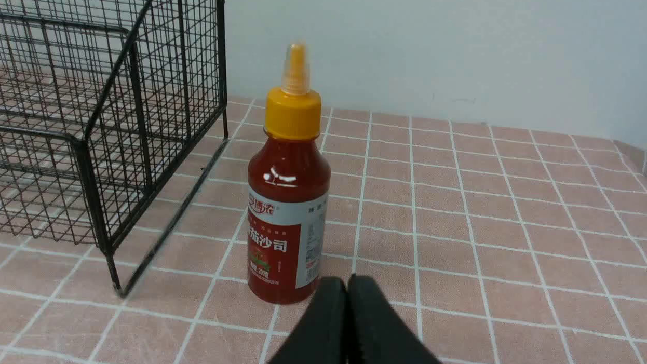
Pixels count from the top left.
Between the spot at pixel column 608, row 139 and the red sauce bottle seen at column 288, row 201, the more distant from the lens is the spot at pixel column 608, row 139.
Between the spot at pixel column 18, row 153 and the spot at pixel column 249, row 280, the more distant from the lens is the spot at pixel column 18, row 153.
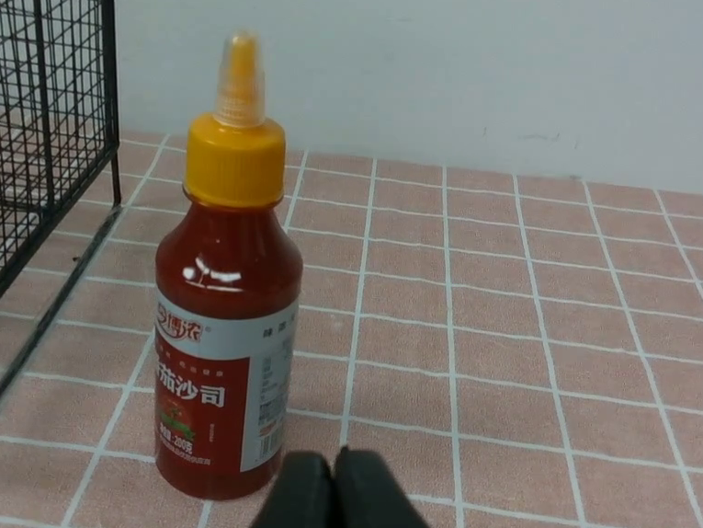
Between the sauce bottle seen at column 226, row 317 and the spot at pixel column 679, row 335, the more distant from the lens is the spot at pixel column 679, row 335.
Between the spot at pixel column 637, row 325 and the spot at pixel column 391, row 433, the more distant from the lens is the spot at pixel column 637, row 325.
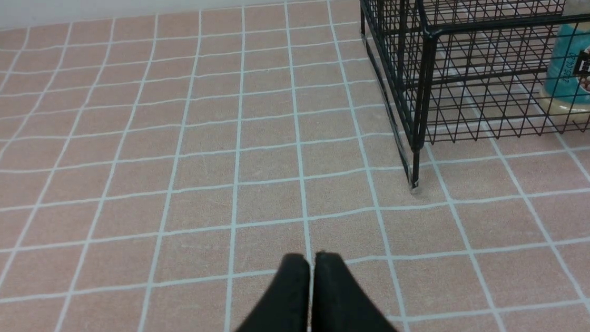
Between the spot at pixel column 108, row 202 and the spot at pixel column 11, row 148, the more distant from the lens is the spot at pixel column 11, row 148.
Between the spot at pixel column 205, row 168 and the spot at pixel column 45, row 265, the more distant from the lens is the spot at pixel column 205, row 168.
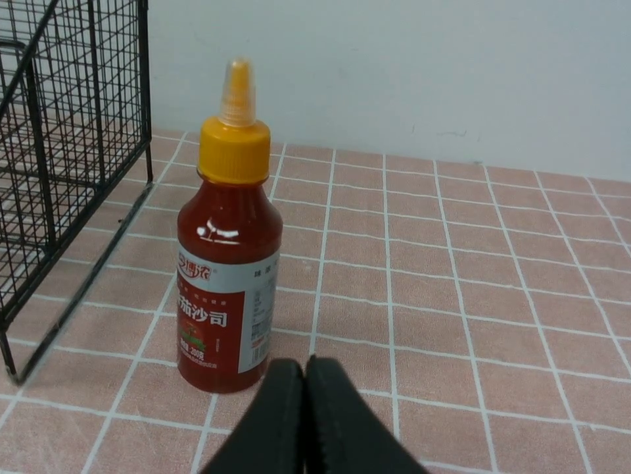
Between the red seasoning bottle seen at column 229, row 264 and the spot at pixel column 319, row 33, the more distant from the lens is the spot at pixel column 319, row 33.
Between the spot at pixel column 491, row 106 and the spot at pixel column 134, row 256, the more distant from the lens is the spot at pixel column 491, row 106.
